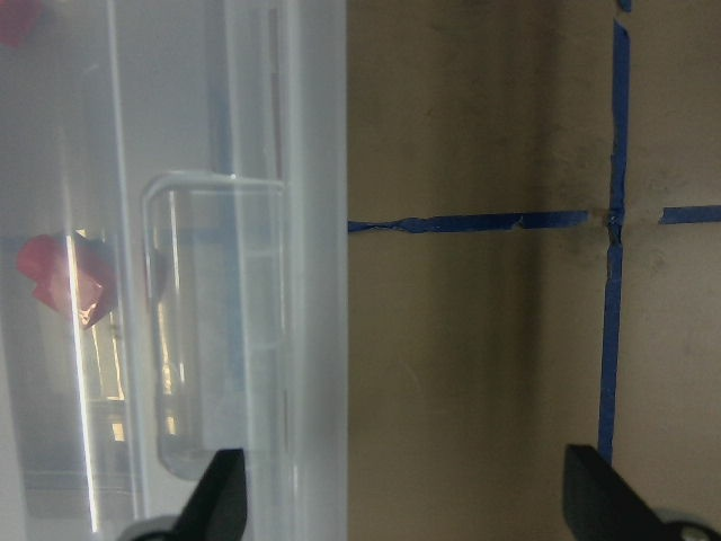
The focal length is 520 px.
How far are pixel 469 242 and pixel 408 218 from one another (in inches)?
1.62

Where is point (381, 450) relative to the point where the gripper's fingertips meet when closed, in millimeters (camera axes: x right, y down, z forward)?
(-2, 62, 188)

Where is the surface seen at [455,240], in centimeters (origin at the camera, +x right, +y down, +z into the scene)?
(5.5, -1.6, 32.4)

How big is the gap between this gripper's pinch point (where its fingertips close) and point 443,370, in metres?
0.183

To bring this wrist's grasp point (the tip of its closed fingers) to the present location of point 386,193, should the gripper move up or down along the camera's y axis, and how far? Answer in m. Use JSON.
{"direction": "up", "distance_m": 0.105}

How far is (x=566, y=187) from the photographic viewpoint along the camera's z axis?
1.045 feet

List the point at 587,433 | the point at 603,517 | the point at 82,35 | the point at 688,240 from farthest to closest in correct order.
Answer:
1. the point at 587,433
2. the point at 688,240
3. the point at 82,35
4. the point at 603,517

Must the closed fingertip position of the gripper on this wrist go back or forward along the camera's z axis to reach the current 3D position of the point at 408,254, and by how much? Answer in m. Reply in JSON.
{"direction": "forward", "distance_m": 0.166}

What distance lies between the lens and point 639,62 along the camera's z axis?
1.005 feet

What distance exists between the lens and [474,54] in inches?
12.04

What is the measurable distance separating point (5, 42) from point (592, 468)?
363 mm

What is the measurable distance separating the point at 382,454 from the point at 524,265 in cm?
15.6

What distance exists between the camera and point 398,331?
1.095 ft

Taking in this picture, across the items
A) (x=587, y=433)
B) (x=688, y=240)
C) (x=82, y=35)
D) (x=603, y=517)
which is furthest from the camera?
(x=587, y=433)

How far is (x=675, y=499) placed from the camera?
0.354m

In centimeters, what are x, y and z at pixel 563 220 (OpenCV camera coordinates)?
(12.1, -2.9, 32.2)

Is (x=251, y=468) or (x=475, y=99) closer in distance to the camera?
(x=475, y=99)

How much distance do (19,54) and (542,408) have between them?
0.386 meters

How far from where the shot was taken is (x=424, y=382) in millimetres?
339

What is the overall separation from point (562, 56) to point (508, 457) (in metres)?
0.255

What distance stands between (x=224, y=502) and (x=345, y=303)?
8.23 inches

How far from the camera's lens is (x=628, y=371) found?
0.338m

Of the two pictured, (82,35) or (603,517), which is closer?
(603,517)

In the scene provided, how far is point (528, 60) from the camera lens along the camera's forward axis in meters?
0.306

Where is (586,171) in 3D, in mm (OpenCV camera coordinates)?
(133, -58, 317)

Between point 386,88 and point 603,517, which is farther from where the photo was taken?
point 386,88

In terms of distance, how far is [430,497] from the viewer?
353mm
